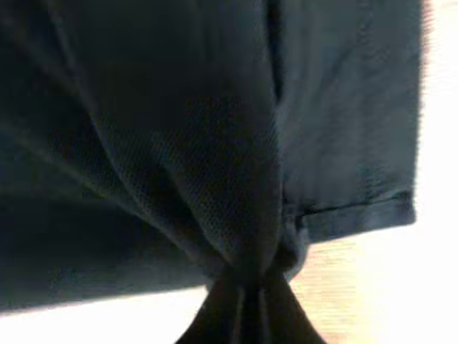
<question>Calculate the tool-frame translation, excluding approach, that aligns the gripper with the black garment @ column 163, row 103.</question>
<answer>Move the gripper 31 millimeters to the left and 35 millimeters up.</answer>
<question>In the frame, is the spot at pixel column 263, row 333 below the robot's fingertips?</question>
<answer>Yes.</answer>
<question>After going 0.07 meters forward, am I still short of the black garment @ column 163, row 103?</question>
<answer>no</answer>
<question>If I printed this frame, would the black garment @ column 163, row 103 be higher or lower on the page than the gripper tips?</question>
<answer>The black garment @ column 163, row 103 is higher in the frame.</answer>
